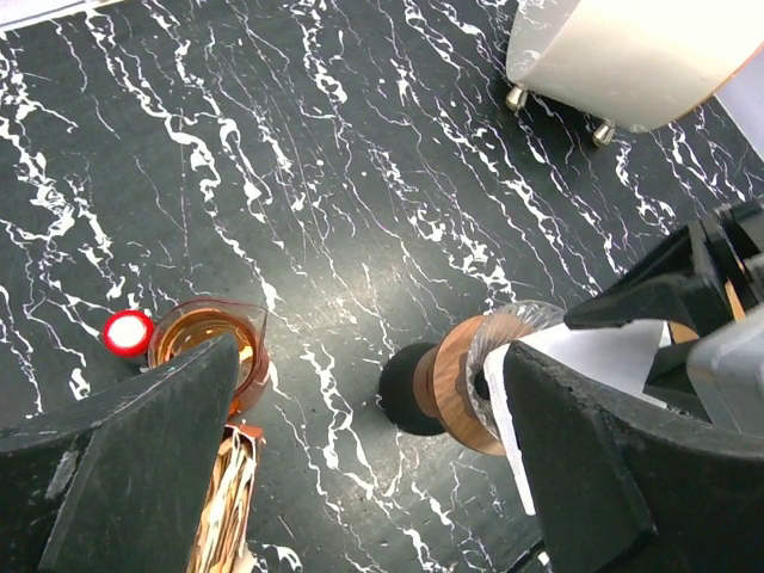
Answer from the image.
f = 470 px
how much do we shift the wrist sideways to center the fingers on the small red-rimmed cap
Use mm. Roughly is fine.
left by 178
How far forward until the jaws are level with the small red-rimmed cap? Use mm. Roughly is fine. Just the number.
113
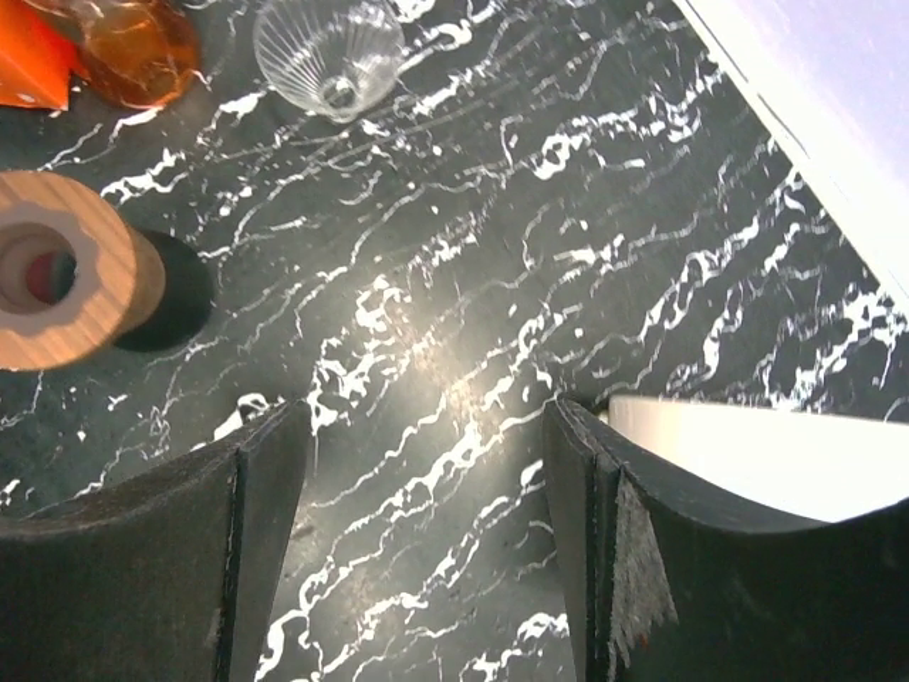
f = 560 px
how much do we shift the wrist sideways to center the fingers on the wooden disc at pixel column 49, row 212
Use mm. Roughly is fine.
left by 193
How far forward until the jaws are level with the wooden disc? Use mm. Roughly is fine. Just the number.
148
